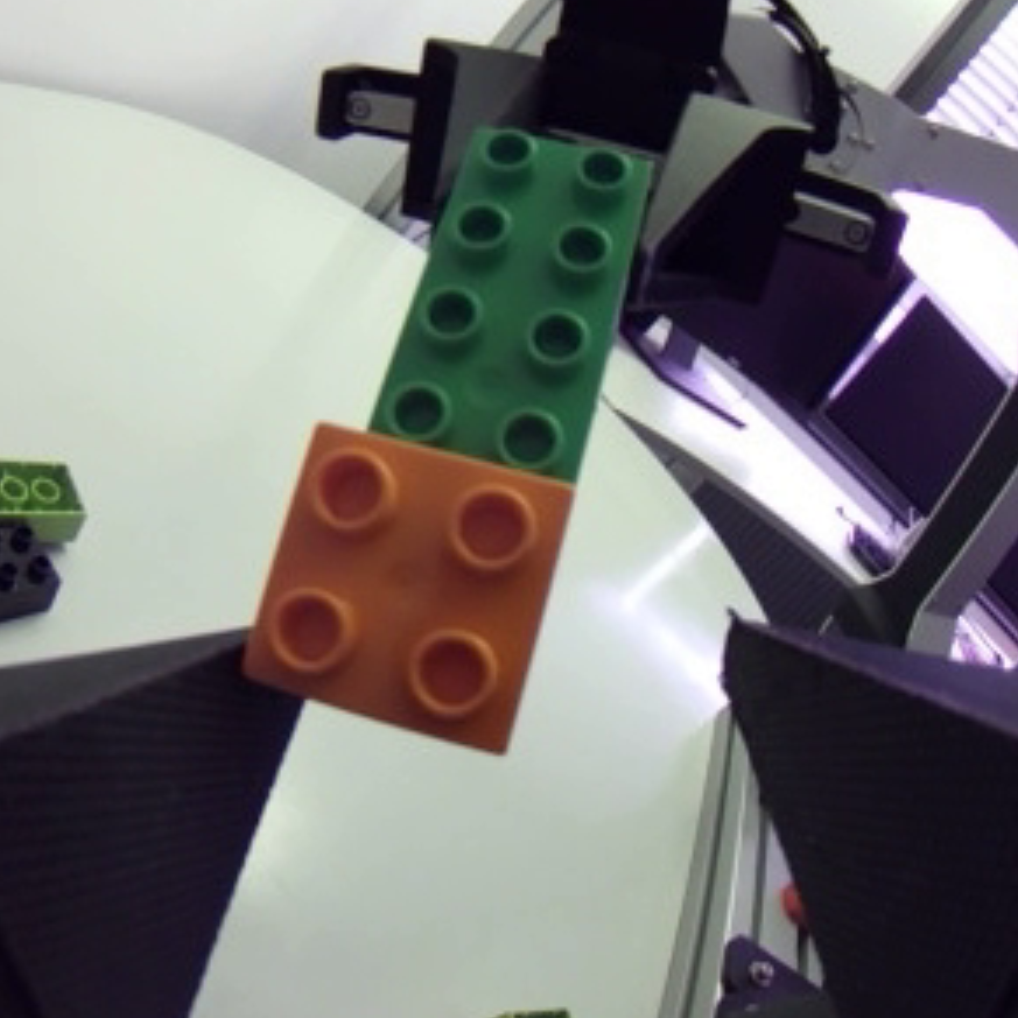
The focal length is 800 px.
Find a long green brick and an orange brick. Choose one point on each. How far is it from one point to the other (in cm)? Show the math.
Long green brick: pixel (491, 386), depth: about 11.0 cm
Orange brick: pixel (414, 564), depth: about 8.7 cm
Gap across the image: about 2.2 cm
Depth gap = 11.0 - 8.7 = 2.3 cm
Distance = sqrt(gap across the image^2 + depth gap^2) = sqrt(2.2^2 + 2.3^2) = 3.2 cm
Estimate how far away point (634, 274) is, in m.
0.132
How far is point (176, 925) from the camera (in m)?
0.074
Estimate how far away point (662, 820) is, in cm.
43.2
